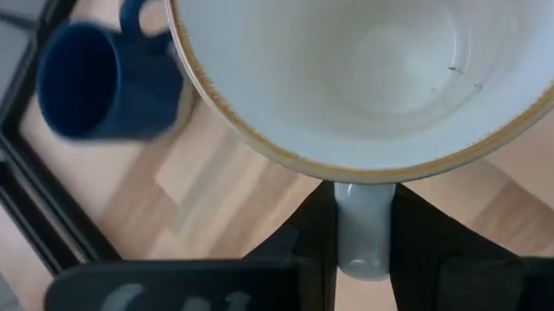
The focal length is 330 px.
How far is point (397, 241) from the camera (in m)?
0.081
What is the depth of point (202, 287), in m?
0.036
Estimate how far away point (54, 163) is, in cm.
42.8
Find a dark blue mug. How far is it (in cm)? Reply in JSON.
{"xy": [119, 71], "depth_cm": 25.7}
